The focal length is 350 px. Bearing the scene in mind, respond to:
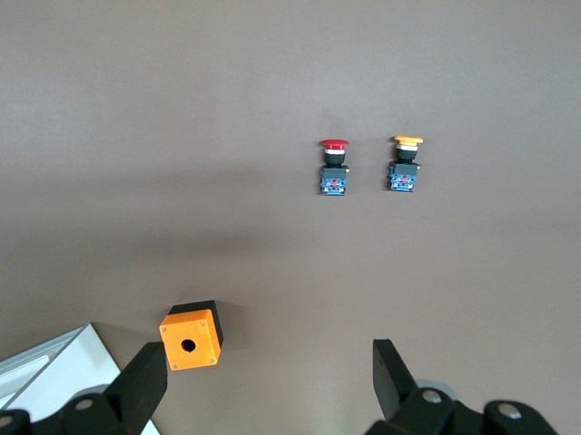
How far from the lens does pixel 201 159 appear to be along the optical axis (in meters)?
0.515

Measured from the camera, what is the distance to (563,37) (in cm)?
47.7

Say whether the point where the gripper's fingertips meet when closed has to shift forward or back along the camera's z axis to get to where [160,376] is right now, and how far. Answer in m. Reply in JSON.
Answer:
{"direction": "back", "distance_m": 0.018}

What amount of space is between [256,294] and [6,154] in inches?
16.73

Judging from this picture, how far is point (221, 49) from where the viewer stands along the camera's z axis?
478mm

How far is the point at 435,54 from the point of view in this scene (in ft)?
1.578

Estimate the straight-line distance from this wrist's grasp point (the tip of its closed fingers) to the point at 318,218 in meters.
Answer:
0.383

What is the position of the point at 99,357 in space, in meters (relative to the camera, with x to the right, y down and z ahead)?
(-0.311, 0.224, 0.561)

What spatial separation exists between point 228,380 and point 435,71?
59.1cm

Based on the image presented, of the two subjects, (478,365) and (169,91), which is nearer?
(169,91)

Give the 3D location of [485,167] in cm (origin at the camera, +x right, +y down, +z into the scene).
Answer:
(28.7, -7.7, 52.0)

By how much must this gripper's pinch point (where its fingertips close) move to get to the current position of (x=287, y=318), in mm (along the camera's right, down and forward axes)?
(2, 105, 416)

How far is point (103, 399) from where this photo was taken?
4.22 inches

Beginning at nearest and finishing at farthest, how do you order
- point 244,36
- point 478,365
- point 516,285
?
1. point 244,36
2. point 516,285
3. point 478,365

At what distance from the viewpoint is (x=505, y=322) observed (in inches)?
23.06

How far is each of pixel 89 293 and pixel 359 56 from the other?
21.71 inches

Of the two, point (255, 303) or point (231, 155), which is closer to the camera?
point (231, 155)

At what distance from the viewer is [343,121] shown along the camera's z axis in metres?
0.504

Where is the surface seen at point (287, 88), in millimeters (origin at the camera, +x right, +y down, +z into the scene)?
(-7, -183, 492)

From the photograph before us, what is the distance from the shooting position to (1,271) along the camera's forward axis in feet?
1.820

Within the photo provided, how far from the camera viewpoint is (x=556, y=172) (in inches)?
20.59

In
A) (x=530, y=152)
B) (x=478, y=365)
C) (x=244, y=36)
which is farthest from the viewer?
(x=478, y=365)

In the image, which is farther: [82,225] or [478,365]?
[478,365]

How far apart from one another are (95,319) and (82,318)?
0.022 m

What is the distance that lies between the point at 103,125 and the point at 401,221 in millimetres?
464

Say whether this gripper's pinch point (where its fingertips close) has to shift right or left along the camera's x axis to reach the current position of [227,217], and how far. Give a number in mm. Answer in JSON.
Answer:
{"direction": "left", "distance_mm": 89}

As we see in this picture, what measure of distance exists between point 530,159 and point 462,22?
223 millimetres
